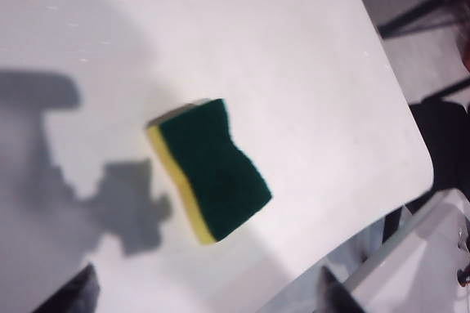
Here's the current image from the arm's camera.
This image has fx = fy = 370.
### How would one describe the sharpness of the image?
Somewhat blurry

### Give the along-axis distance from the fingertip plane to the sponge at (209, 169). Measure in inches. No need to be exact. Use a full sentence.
Projected onto the approach axis, the distance from the fingertips to the sponge at (209, 169) comes to 7 inches.

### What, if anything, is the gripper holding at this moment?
Nothing visible

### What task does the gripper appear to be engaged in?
Possibly approaching a sponge to pick it up

